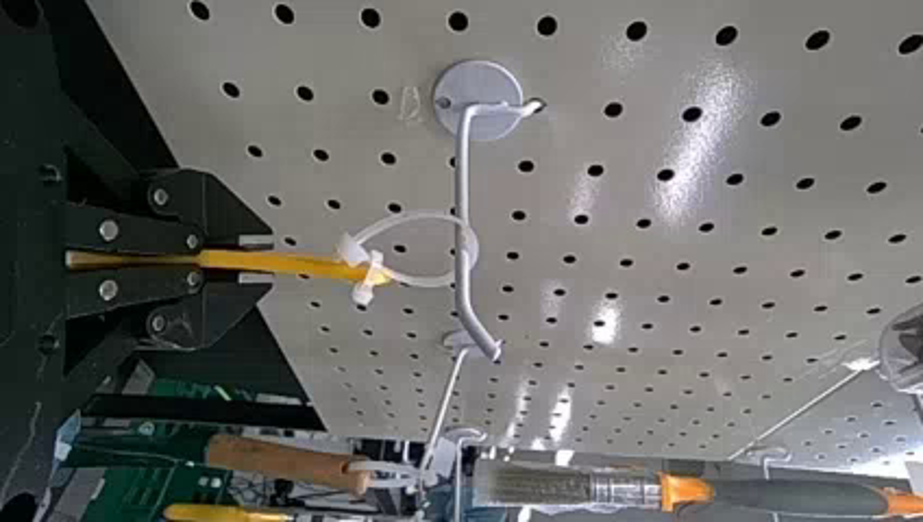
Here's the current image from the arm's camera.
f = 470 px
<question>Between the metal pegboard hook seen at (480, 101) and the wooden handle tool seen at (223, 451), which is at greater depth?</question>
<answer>wooden handle tool</answer>
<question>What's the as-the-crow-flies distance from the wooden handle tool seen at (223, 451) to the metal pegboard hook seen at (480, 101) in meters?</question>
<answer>0.230</answer>
